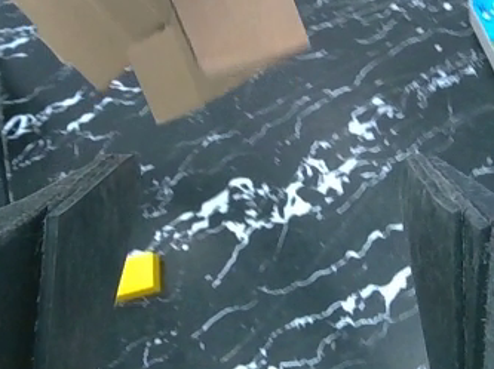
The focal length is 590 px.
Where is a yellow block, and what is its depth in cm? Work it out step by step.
Pixel: (141, 279)
Edge pixels: (138, 252), (138, 298)
Size in pixels = 298 - 252 = 46 px
Actual size ≈ 3.5 cm
Depth = focal length · actual size / size in pixels = 590 · 3.5 / 46 = 44.9 cm
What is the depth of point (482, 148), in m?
0.448
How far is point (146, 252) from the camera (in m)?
0.476
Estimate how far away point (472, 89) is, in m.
0.480
